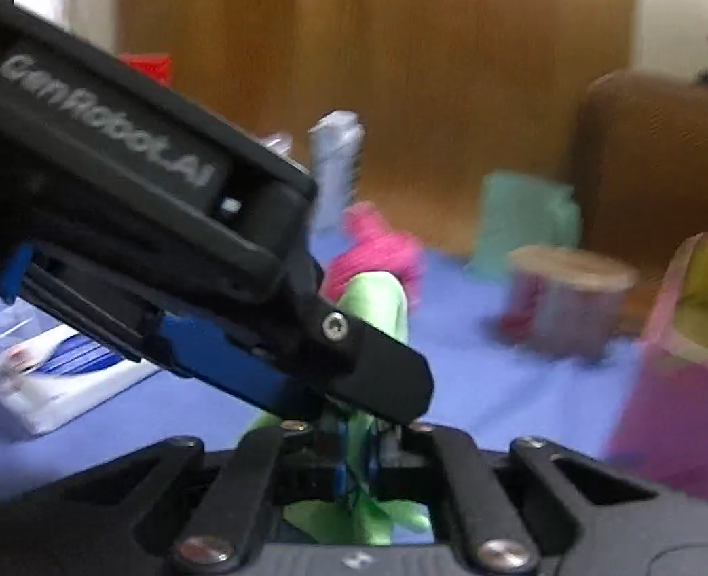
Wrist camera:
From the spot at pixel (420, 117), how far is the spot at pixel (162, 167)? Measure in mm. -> 532 millimetres
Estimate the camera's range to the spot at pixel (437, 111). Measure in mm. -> 543 millimetres
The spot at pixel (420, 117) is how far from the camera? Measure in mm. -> 553 millimetres
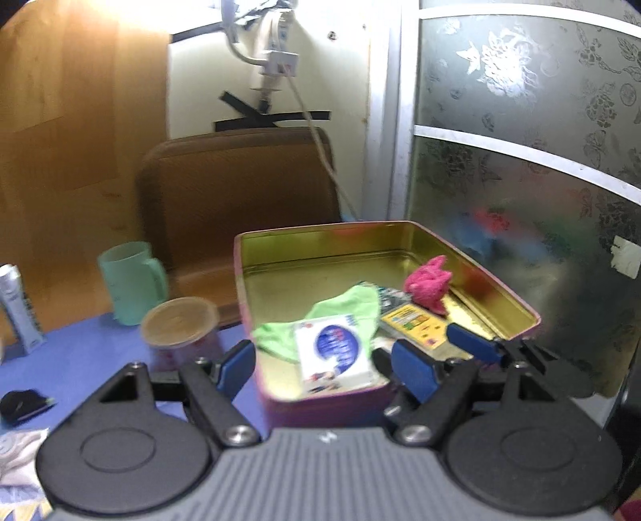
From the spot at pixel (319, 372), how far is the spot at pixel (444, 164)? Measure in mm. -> 461 millimetres
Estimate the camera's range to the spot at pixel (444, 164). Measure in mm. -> 521 millimetres
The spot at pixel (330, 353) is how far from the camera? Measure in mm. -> 286 millimetres
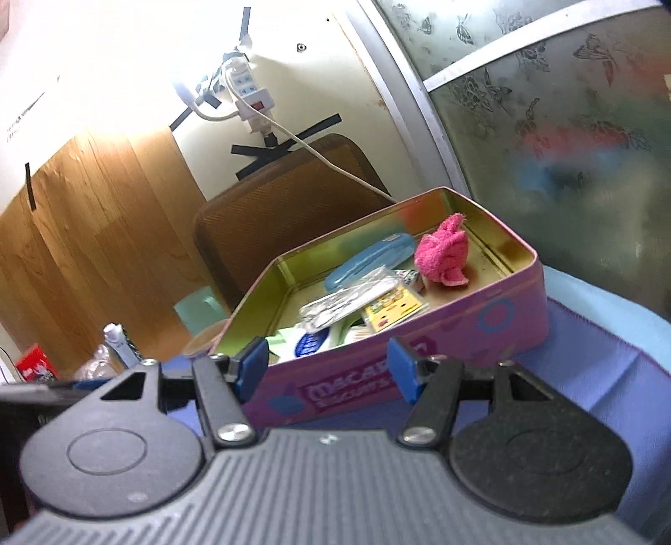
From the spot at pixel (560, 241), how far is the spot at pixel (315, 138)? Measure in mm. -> 465 millimetres
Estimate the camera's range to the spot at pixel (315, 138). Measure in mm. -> 563 millimetres
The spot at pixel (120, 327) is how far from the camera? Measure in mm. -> 512 millimetres
